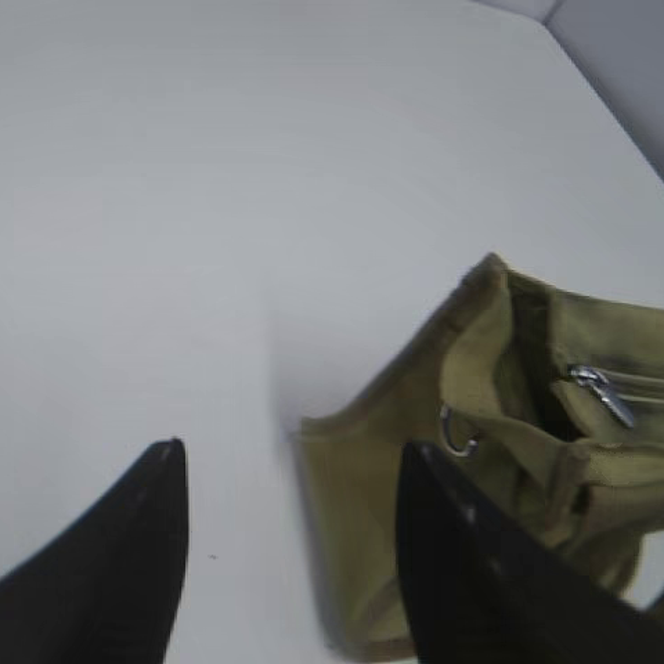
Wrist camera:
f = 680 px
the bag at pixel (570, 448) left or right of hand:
Right
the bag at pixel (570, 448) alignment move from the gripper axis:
Right: 10 centimetres, down: 6 centimetres
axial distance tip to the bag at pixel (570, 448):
11 centimetres
